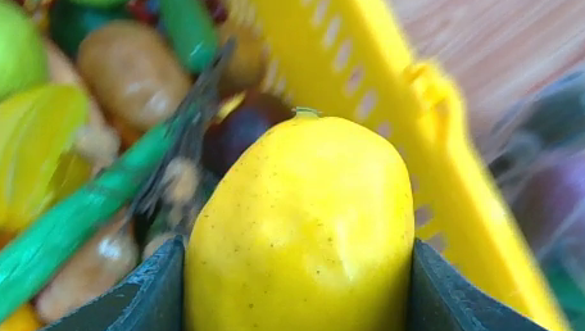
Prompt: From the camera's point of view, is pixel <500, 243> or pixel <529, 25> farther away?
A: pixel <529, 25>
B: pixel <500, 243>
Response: A

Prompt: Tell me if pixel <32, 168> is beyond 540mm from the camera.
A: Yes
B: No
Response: B

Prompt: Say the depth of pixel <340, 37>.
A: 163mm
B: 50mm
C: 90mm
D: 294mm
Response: D

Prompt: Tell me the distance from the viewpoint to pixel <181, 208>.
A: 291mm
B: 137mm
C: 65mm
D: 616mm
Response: A

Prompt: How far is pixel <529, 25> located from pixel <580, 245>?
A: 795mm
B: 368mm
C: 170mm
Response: B

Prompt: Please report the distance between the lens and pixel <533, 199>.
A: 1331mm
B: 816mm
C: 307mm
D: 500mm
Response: C

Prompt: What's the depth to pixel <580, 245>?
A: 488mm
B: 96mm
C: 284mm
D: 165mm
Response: C

